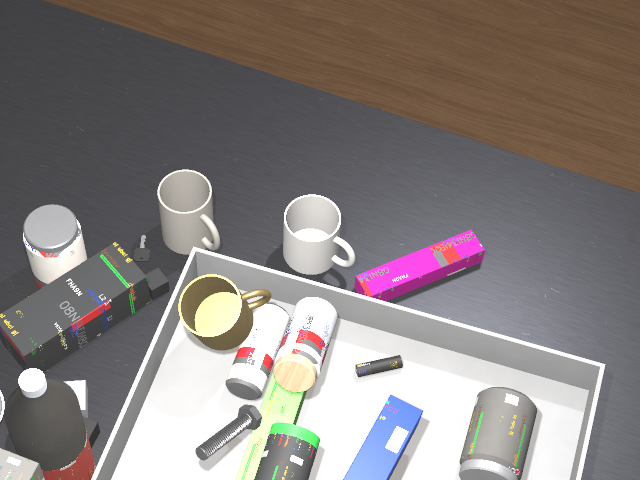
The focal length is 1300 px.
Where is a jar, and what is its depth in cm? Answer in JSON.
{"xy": [305, 344], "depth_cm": 173.7}
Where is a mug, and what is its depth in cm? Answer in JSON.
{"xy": [313, 225], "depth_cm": 195.9}
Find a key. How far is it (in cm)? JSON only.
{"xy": [142, 252], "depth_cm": 193.2}
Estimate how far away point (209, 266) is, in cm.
187.5
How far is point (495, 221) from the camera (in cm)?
199.0
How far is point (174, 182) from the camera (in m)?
1.903
